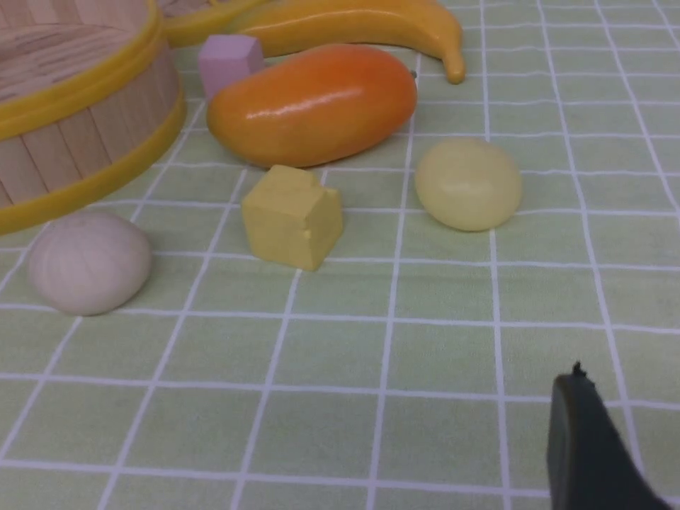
point (437, 234) camera depth	0.332 m
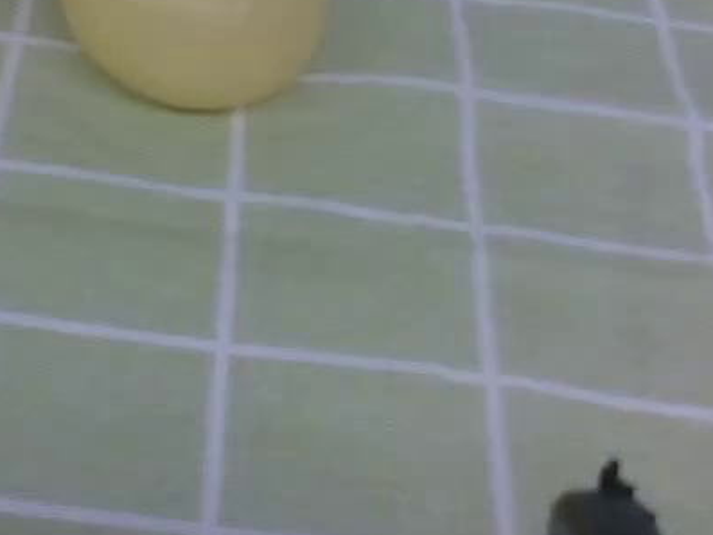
point (29, 528) camera depth	0.252 m
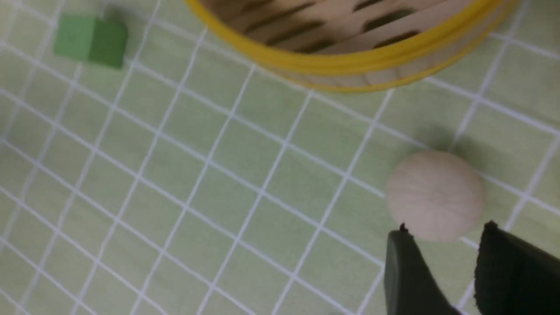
point (257, 257) camera depth	0.283 m
